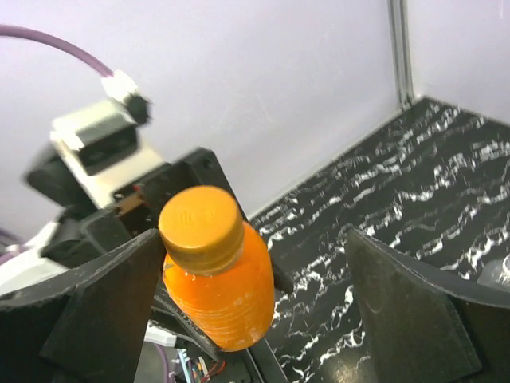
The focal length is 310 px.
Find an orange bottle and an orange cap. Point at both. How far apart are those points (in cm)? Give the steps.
Orange bottle: at (217, 269), depth: about 15.1 cm
Orange cap: at (201, 227), depth: about 14.2 cm
Offset in the image plane: about 2.2 cm
Depth offset = 15.1 - 14.2 = 0.9 cm
Total distance = sqrt(offset in the image plane^2 + depth offset^2) = sqrt(2.2^2 + 0.9^2) = 2.4 cm
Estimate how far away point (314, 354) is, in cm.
54.1
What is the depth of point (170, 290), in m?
0.165
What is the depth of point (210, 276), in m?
0.155
